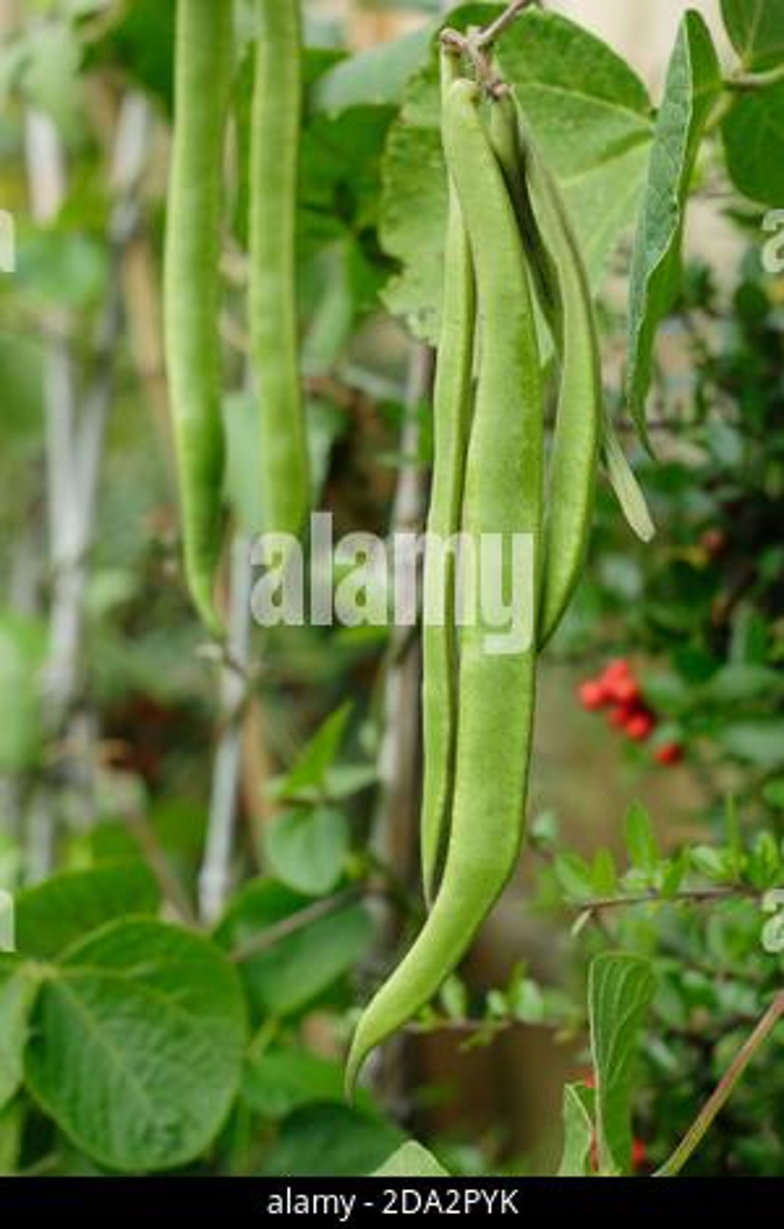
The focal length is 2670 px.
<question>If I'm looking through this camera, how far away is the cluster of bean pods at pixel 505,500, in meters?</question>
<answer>0.617 m</answer>
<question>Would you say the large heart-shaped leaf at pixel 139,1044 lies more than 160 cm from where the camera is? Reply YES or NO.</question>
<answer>NO</answer>
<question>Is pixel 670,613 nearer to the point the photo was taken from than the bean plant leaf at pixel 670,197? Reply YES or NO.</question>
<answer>NO</answer>
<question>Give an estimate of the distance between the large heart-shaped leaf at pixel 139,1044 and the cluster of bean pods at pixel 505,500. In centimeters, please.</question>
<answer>31.4 cm</answer>
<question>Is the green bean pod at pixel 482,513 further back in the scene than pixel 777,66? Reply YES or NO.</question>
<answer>NO</answer>
